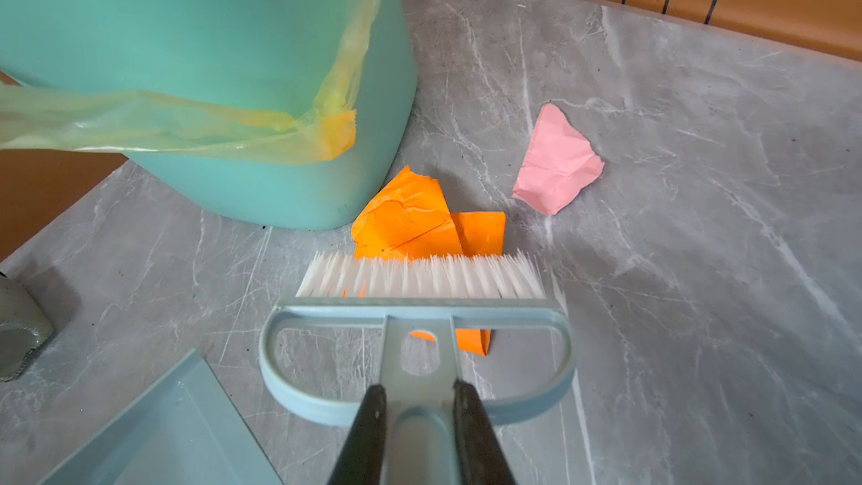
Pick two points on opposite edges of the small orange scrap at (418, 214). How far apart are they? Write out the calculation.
True span ≈ 9.3 cm
Opposite edges: (363, 211), (505, 220)
Span in the image = √((505 − 363)² + (220 − 211)²) = 142 px
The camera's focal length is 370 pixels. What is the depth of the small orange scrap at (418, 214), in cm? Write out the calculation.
Depth = focal length × true span ÷ span in the image = 370 × 9.3 ÷ 142 = 24.2 cm
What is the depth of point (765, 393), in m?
0.17
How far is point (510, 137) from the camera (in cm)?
28.4
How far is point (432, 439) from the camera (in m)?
0.07
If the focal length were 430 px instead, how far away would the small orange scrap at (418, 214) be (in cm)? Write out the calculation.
Depth = focal length × true span ÷ span in the image = 430 × 9.3 ÷ 142 = 28.2 cm
